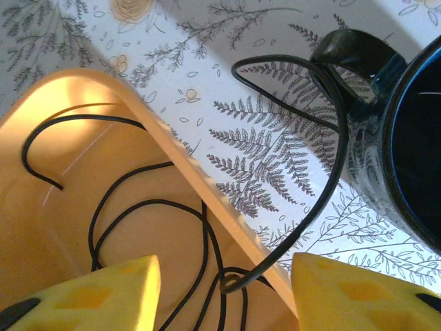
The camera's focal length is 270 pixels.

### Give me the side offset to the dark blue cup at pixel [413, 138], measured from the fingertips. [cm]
10.9 centimeters to the right

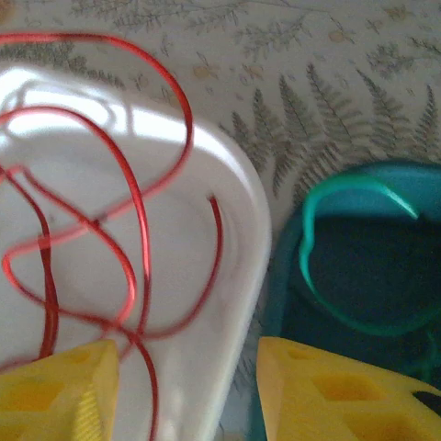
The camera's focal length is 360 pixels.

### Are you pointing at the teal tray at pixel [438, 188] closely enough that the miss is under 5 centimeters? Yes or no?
no

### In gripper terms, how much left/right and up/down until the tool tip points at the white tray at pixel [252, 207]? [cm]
2.6 centimeters to the right, 1.8 centimeters up

